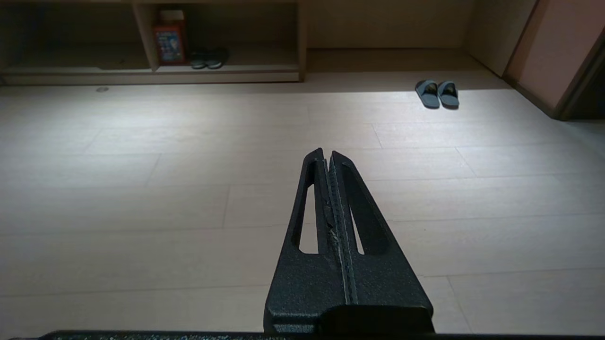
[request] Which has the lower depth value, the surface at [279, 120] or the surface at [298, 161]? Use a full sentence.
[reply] Looking at the surface at [279, 120] and the surface at [298, 161], the camera sits closer to the surface at [298, 161].
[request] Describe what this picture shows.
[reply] A black gripper points out over a pale plank floor, with a low open shelf holding a red box and dark footwear at the back, and a pair of slippers on the floor to the right.
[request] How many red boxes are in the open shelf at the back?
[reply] There is one red box in the shelf.
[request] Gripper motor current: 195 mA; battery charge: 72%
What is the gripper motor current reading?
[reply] 195 mA
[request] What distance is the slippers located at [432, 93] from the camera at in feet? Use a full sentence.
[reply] The slippers located at [432, 93] appears at a camera distance of 5.3 feet.
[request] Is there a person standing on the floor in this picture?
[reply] No, nobody is there.
